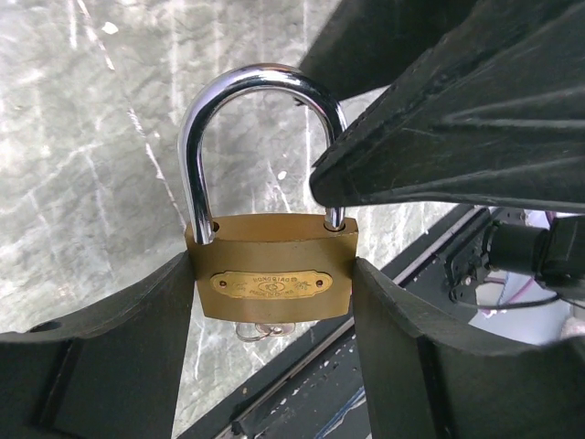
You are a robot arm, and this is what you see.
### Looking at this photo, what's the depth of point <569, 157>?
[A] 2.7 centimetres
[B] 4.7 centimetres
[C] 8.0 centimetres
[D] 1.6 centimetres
C

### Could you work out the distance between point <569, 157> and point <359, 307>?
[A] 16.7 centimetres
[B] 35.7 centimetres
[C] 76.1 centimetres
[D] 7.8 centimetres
D

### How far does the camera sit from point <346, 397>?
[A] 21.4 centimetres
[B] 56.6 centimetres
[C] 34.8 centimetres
C

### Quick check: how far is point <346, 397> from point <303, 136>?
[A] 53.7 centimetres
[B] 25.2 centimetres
B

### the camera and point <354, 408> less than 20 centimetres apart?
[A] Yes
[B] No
B

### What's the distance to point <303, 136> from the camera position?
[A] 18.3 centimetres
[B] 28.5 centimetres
B

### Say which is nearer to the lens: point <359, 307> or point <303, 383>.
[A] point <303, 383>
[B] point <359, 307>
B

